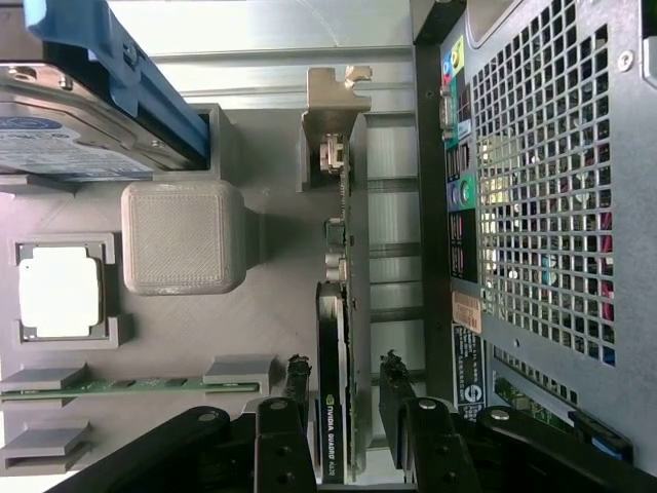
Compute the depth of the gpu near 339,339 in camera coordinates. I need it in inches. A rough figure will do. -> 7 in.
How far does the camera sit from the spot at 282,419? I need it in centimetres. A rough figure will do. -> 10 cm.
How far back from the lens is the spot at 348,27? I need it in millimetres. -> 243 mm.
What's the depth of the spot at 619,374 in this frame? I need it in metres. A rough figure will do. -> 0.11 m.
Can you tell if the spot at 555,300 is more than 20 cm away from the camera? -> Nope.
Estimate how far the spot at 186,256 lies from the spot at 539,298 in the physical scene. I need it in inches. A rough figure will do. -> 5 in.
